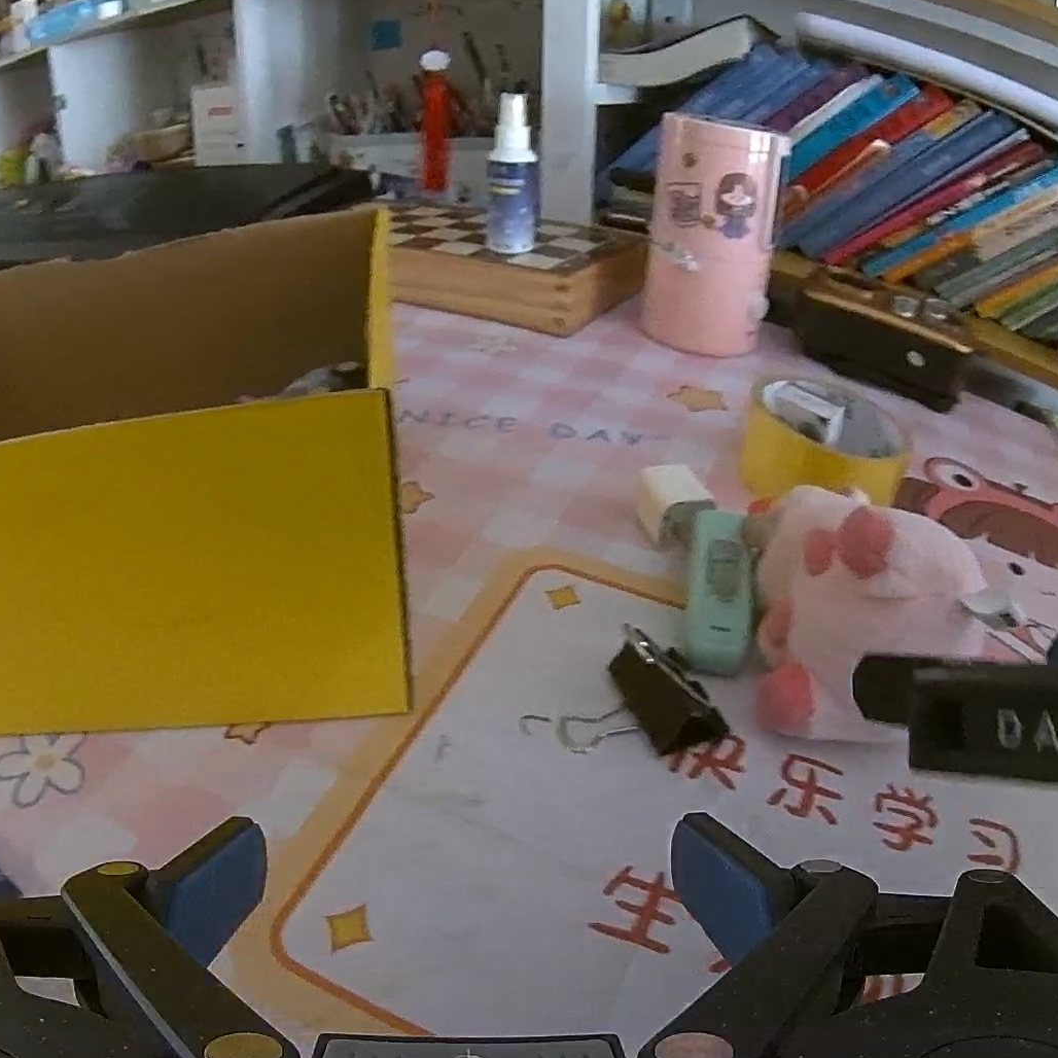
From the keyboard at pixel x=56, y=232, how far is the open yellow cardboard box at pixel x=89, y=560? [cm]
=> 77.6 centimeters
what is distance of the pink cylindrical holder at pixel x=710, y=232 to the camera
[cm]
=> 42.5 centimeters
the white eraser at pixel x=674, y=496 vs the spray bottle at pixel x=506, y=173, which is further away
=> The spray bottle
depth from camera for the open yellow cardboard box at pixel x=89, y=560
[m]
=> 0.198 meters
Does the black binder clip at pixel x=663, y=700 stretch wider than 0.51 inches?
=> Yes
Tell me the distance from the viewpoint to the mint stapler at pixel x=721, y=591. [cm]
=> 27.7 centimeters
